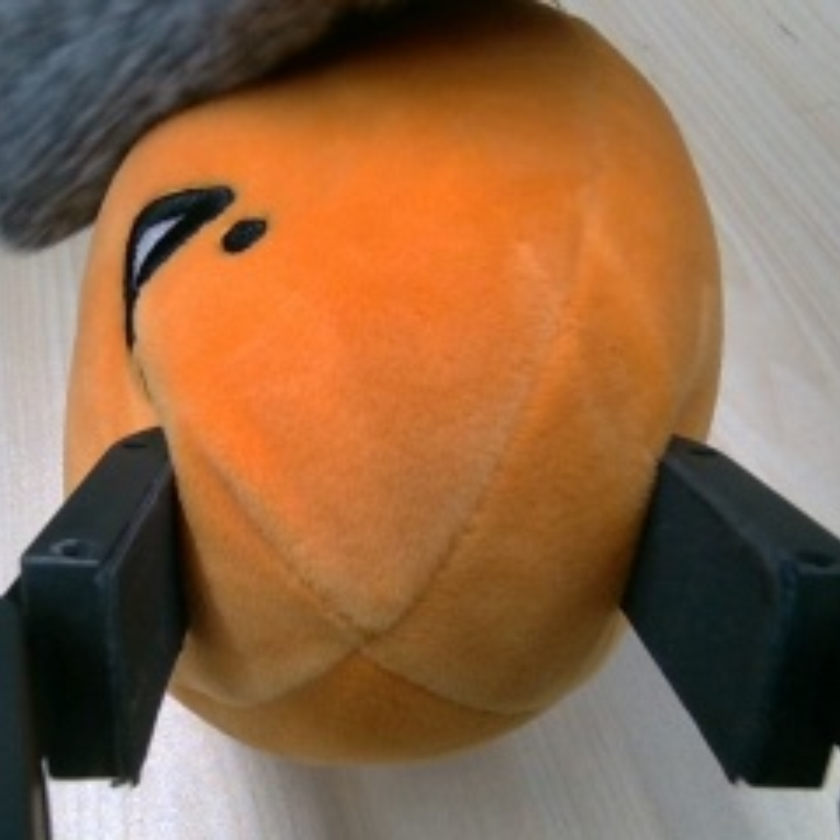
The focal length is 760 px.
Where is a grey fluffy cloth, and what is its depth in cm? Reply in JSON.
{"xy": [68, 71], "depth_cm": 11.9}
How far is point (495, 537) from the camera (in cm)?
7.4
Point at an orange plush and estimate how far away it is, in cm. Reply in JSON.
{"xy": [400, 288], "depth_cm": 7.5}
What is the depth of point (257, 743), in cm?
9.1
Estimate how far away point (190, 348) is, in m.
0.08
